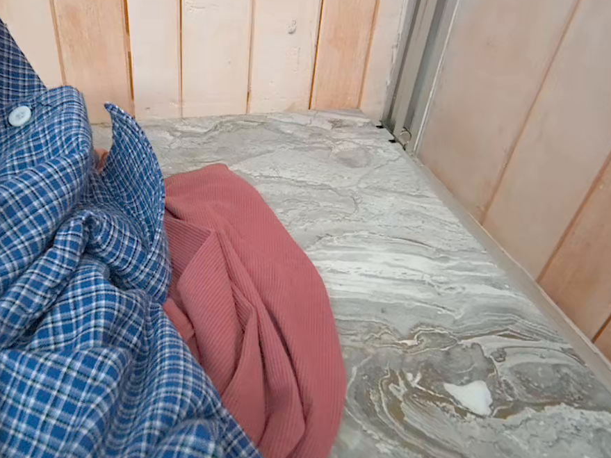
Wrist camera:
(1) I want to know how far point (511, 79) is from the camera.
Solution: 41.1 centimetres
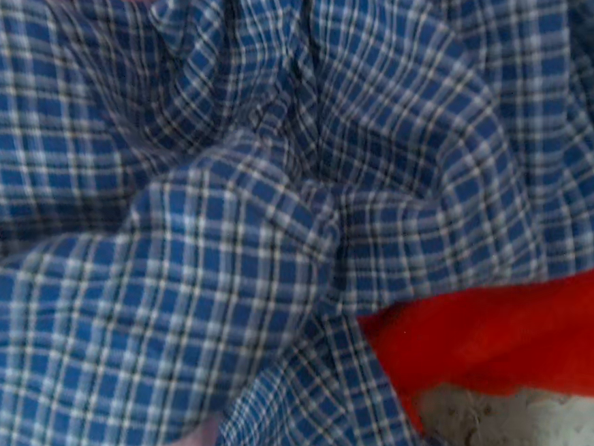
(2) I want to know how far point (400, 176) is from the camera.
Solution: 10.6 centimetres
